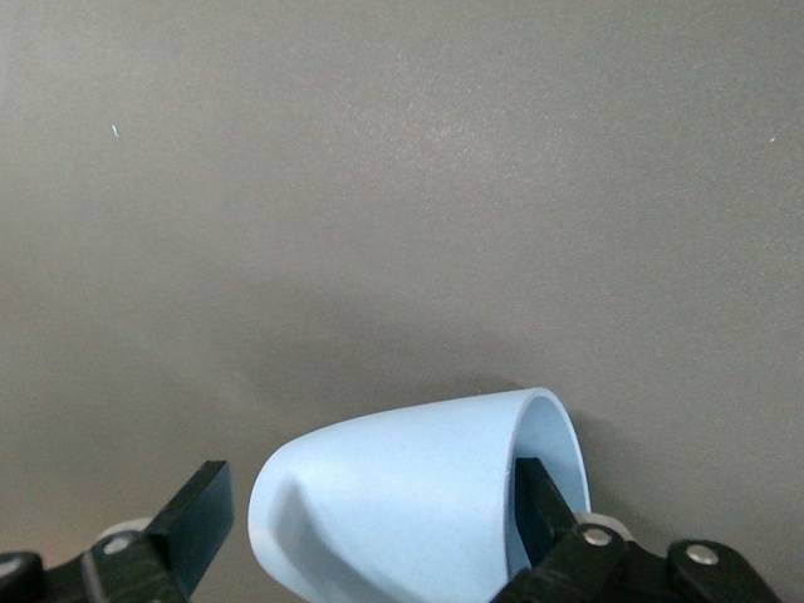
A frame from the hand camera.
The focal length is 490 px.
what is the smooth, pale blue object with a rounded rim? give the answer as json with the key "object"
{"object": "cup"}
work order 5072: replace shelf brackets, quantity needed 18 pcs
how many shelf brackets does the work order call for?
it calls for 18 pcs.
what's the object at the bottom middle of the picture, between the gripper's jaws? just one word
cup
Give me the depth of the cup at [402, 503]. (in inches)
5.2
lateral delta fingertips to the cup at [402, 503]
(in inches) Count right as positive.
0.4
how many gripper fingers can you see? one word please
two
